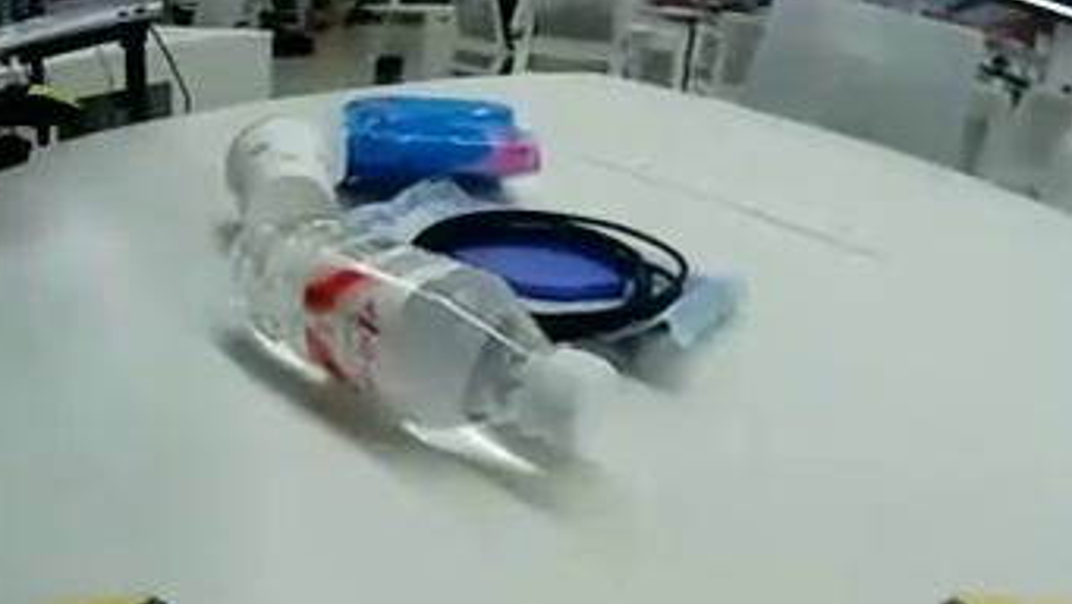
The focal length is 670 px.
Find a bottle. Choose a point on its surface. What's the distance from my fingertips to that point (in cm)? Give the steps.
Where the fingertips would meet: pixel (598, 587), depth: about 12.8 cm
Bottle: pixel (407, 325), depth: about 22.2 cm
Forward = object depth - fingertip depth = 22.2 - 12.8 = 9.4 cm
Right of the fingertips: about -5.7 cm
Down from the fingertips: about -5.2 cm
Straight-line distance = sqrt(forward^2 + right^2 + down^2) = sqrt(9.4^2 + (-5.7)^2 + (-5.2)^2) = 12.2 cm
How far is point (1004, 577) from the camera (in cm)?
18.5
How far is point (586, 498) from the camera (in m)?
0.219
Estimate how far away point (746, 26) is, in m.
2.327
